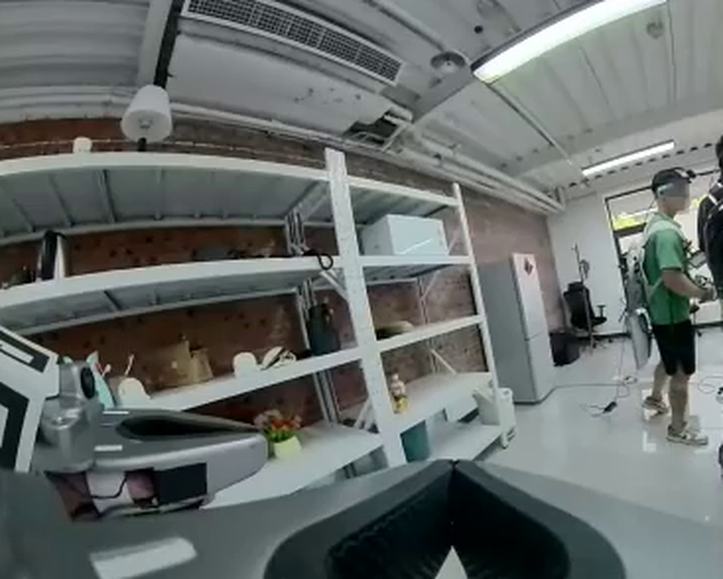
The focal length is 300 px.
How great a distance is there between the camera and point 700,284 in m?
0.840

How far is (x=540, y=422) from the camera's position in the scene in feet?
6.199

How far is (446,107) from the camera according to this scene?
6.669 feet

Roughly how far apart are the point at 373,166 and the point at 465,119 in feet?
3.308

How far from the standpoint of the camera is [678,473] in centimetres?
72.4

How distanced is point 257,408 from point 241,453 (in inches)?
63.61

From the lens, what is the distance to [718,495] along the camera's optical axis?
1.533 ft

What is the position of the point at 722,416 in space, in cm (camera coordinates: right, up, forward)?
(219.7, -76.5, 85.8)

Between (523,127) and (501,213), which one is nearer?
(523,127)

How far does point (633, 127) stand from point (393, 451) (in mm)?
3767

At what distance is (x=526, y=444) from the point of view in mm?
1661

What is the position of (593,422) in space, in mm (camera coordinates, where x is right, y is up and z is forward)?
(1637, -965, 1569)

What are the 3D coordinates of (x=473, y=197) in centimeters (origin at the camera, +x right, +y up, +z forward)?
(124.8, 110.3, 326.6)

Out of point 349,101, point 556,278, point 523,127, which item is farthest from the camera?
point 556,278

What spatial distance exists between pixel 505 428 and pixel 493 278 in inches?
53.57

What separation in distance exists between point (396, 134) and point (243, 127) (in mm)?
1052

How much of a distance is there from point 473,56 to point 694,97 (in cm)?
244.7

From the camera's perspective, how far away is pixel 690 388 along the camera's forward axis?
1.331 metres

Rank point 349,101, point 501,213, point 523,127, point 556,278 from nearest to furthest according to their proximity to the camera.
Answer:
point 349,101 → point 523,127 → point 501,213 → point 556,278

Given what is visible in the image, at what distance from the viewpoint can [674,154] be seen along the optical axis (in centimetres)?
270.9

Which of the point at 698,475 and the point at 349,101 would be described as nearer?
the point at 698,475

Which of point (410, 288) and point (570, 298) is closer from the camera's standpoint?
point (410, 288)

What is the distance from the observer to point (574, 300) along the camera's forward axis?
3.956m
